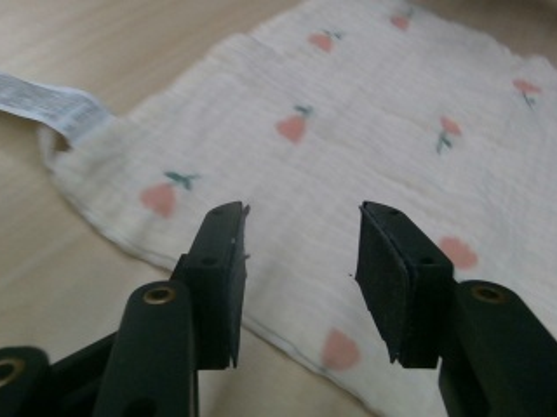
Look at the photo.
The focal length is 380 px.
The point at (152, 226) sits 6.2 inches from the camera.
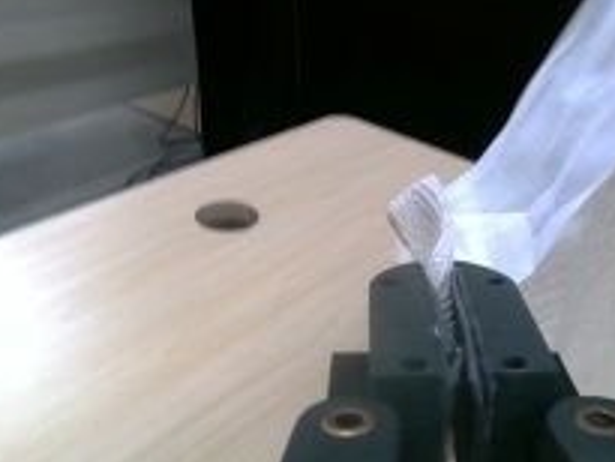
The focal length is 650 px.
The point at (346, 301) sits 17.2 inches from the camera.
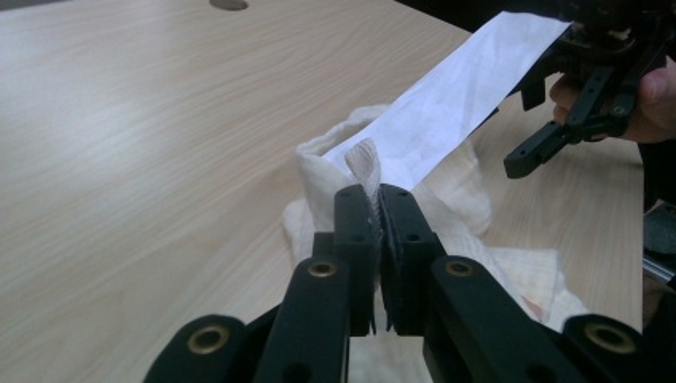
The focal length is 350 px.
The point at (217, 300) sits 7.4 inches from the camera.
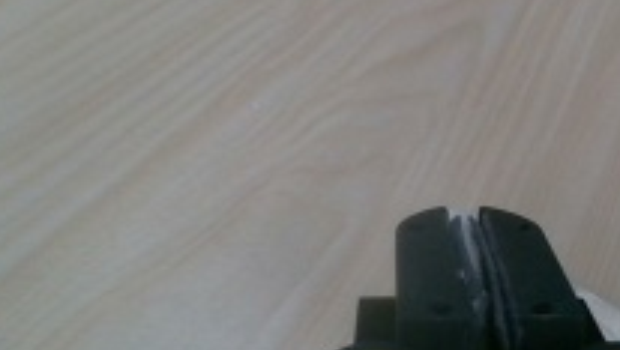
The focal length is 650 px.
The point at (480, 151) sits 9.0 inches from the camera.
